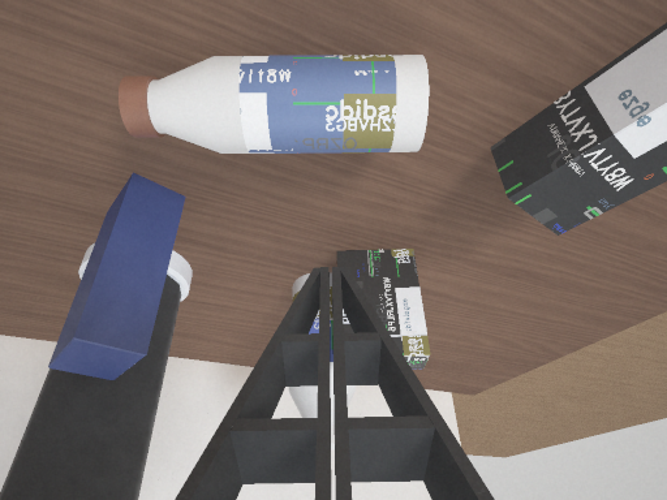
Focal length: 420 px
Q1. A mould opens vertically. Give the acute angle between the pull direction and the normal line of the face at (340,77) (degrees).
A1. 67

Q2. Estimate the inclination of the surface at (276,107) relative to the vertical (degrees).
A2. 55

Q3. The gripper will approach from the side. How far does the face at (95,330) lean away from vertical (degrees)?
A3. 0

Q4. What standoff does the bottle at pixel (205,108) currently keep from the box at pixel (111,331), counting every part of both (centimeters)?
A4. 6.1

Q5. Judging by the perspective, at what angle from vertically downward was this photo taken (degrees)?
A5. 55

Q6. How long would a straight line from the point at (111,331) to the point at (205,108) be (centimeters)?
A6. 13.0

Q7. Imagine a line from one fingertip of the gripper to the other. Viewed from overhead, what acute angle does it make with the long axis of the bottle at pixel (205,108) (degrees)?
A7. 0

